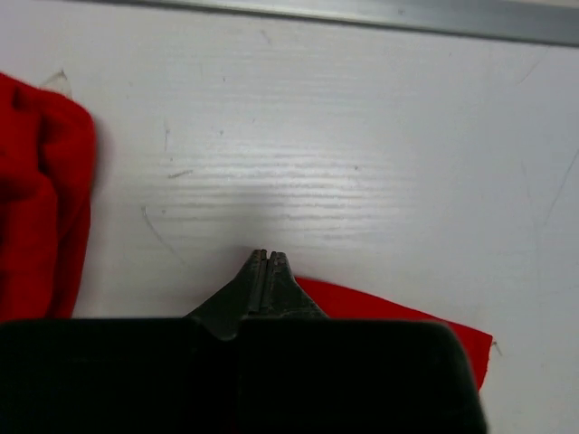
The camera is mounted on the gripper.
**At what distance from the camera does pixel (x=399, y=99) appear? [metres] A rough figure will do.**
Around 0.19m.

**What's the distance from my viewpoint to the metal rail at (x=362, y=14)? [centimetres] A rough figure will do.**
Around 18cm.

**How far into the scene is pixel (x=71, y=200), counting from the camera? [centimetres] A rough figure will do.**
Around 15cm.

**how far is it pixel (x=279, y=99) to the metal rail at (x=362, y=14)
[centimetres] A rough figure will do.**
Around 6cm.

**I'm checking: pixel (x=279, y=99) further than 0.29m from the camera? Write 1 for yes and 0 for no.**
0

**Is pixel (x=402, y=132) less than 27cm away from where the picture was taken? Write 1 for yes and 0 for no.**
1

